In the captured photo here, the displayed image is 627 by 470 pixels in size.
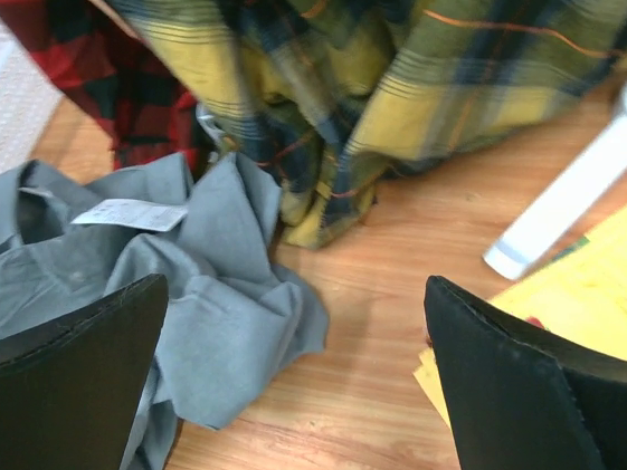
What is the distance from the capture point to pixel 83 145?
0.541 m

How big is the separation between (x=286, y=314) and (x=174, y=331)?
2.79 inches

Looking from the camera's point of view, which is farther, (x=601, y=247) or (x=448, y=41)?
(x=601, y=247)

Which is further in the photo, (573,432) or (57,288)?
(57,288)

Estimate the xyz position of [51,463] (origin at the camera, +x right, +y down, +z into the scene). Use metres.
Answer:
(-0.052, 0.045, 0.086)

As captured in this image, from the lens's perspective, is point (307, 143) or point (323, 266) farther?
point (323, 266)

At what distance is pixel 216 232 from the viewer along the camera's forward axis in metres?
0.354

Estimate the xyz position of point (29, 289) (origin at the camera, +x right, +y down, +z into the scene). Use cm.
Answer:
(-20.0, 3.8, 30.3)

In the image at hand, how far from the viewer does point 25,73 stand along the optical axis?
51.5cm

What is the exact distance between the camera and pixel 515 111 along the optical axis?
0.305 m

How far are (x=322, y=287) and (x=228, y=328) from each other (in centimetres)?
12.3

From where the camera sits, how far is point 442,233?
1.200 feet

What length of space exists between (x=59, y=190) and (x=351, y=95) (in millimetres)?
278

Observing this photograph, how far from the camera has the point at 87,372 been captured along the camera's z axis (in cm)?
9.9

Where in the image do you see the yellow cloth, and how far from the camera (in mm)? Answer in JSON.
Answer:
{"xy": [618, 288], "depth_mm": 303}

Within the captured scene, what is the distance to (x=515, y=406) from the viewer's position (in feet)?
0.278

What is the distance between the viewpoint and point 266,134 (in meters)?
0.300

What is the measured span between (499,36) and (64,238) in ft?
1.039
